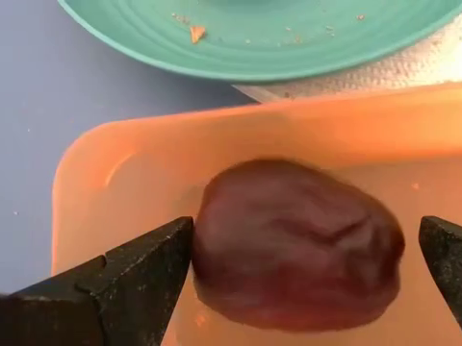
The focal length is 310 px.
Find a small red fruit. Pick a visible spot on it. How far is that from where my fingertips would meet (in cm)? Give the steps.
Where the fingertips would meet: at (306, 228), depth ≈ 10.9 cm
Small red fruit: at (297, 244), depth ≈ 9.3 cm
Forward = object depth − fingertip depth = 9.3 − 10.9 = -1.6 cm
Right of the fingertips ≈ -0.4 cm
Down from the fingertips ≈ 0.2 cm
Straight-line distance = √(forward² + right² + down²) = √((-1.6)² + (-0.4)² + 0.2²) = 1.7 cm
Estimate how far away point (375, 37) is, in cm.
14.1
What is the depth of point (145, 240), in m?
0.08
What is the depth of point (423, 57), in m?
0.15
